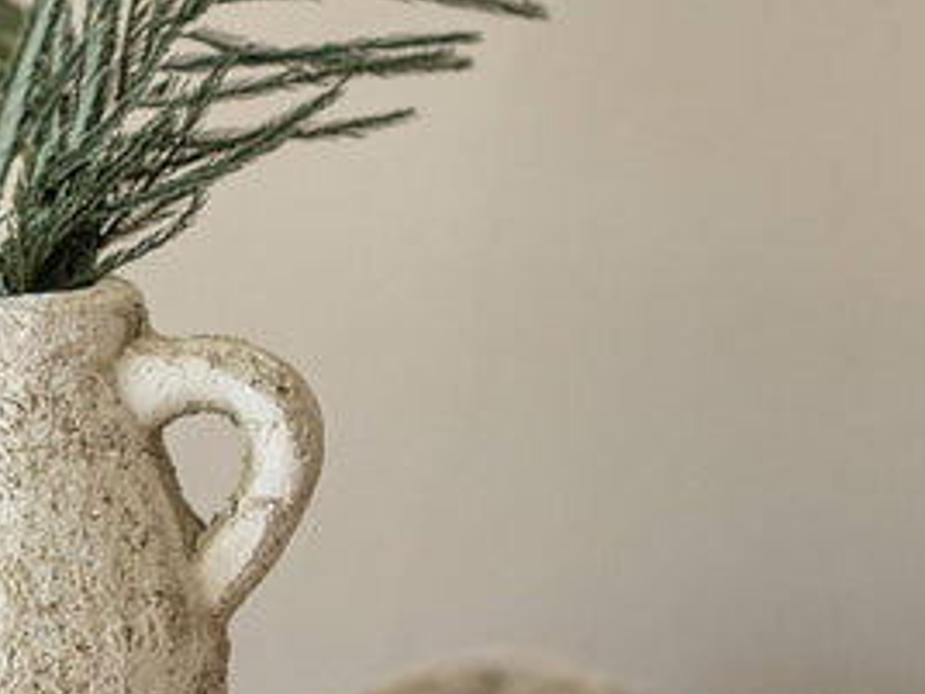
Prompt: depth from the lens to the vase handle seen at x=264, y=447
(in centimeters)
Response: 68.7cm, roughly.

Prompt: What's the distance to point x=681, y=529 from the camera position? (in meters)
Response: Somewhere near 0.896m.

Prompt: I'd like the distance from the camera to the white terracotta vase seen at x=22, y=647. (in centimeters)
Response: Looks like 66.9cm.

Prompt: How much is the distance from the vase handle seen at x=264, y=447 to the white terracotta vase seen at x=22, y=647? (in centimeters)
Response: Just about 5.2cm.

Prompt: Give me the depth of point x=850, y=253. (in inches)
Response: About 34.6in from the camera.

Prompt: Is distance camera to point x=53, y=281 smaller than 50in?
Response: Yes.

